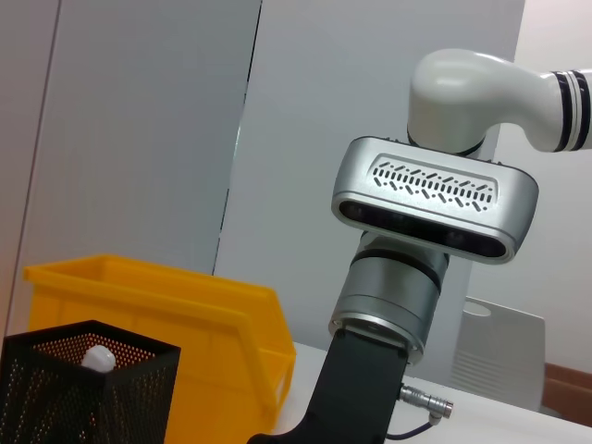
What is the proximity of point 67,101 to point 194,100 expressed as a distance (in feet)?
0.81

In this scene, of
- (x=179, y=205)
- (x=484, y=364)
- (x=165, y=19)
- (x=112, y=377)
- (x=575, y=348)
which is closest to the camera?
(x=112, y=377)

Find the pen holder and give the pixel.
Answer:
[84, 392]

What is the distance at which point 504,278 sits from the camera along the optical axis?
2.70m

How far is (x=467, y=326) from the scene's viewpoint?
1.72 m

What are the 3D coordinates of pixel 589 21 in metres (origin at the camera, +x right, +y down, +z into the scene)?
(1.265, -0.856, 2.397)

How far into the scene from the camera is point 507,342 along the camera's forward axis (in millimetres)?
1657

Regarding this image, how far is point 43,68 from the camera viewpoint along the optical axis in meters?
0.54

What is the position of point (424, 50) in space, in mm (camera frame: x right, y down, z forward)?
(208, -270, 882)

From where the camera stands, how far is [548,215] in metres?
2.63

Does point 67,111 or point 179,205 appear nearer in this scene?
point 67,111

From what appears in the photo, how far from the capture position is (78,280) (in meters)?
0.45

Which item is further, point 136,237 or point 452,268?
point 452,268

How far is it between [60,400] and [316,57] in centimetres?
73.1

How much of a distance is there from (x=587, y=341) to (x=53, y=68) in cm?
272.3

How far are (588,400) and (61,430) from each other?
2.50 metres

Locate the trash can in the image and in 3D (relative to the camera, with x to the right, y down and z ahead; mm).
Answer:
(184,314), at (-82, 71, 441)

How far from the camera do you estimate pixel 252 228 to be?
3.072 feet

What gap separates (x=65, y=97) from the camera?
0.57 metres
